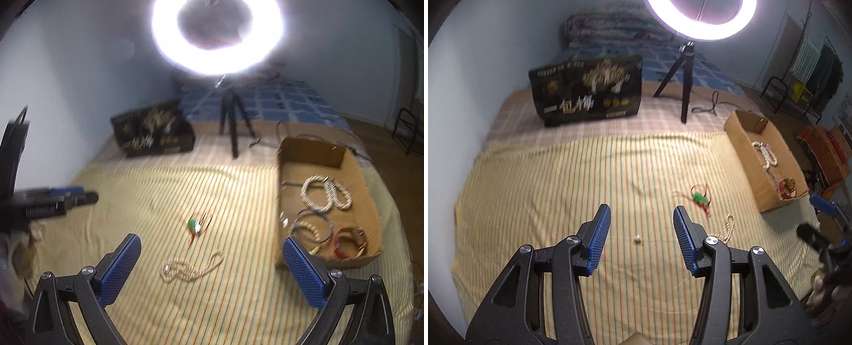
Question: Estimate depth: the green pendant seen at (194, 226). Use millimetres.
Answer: 281

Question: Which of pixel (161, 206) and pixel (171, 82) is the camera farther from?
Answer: pixel (171, 82)

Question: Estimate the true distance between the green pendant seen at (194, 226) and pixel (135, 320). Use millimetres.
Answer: 192

